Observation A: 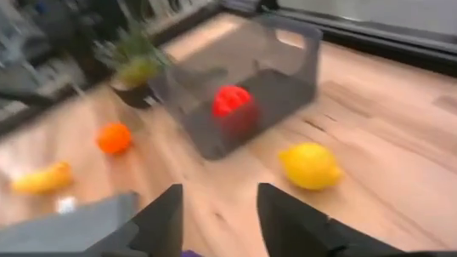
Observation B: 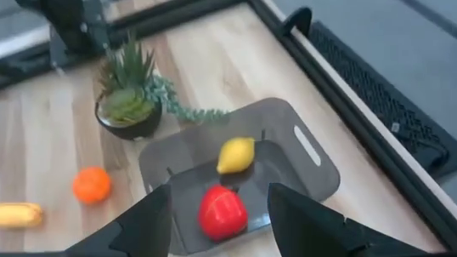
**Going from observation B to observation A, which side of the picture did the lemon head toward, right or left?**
Right

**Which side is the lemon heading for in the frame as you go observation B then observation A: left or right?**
Right

